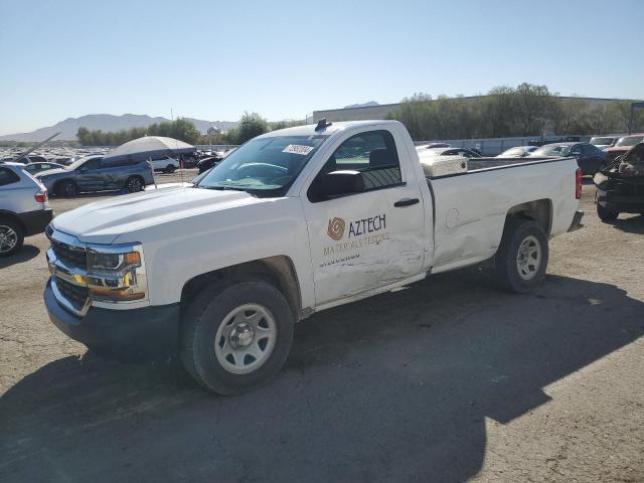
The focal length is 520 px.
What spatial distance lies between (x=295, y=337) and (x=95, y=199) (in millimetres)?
15745

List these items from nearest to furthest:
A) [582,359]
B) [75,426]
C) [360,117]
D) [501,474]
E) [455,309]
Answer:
1. [501,474]
2. [75,426]
3. [582,359]
4. [455,309]
5. [360,117]

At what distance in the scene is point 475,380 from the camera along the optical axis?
3980 mm

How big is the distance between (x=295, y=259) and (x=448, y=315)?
2.21 m

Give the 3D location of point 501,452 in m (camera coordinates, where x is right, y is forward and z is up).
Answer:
(1.07, 3.08, -1.26)

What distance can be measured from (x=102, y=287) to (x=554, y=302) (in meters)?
4.68

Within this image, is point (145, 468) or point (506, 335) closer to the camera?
point (145, 468)

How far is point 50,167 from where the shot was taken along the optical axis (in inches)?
1026

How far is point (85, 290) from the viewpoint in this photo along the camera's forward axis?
3604 mm

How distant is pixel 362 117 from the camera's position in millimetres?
68375

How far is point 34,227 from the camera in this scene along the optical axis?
950cm

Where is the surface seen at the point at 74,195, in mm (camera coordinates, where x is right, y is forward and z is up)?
(-9826, 20531, 1821)

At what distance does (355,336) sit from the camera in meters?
4.94

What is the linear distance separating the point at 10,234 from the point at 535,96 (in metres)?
59.6

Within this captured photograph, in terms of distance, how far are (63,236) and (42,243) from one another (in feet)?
25.6

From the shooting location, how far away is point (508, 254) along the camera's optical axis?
5781 mm

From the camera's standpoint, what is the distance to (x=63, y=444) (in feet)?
10.8

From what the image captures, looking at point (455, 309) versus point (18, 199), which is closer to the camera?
point (455, 309)

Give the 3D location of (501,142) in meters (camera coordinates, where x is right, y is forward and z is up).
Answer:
(15.03, 43.19, 8.29)

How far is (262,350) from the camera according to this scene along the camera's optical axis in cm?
396

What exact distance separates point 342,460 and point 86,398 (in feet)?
6.85

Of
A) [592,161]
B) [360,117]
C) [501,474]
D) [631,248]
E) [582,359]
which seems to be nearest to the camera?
[501,474]

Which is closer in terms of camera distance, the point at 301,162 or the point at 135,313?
the point at 135,313
